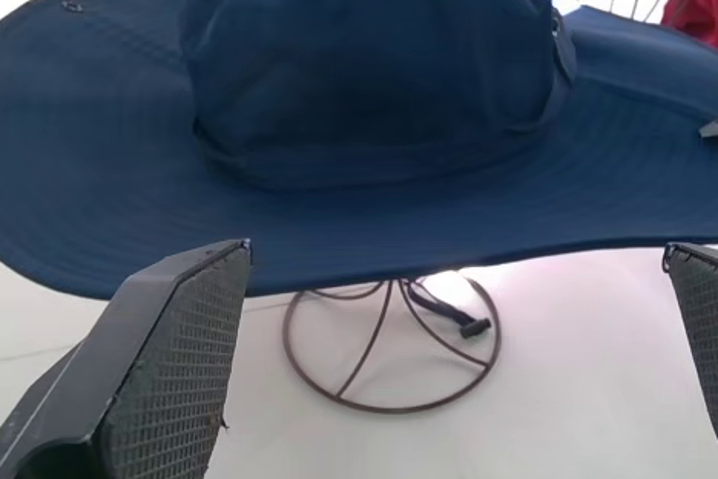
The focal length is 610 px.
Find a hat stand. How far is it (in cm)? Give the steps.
Location: (473, 329)
Endpoints: (288, 361), (500, 334)
Span in the image = sqrt((500 - 288)^2 + (361 - 334)^2) = 214 px
Physical span ≈ 14.6 cm
Depth = focal length * physical span / span in the image = 610 * 14.6 / 214 = 41.6 cm
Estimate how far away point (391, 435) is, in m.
0.36
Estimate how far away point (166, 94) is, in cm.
23.4
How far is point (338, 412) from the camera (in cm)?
37.2
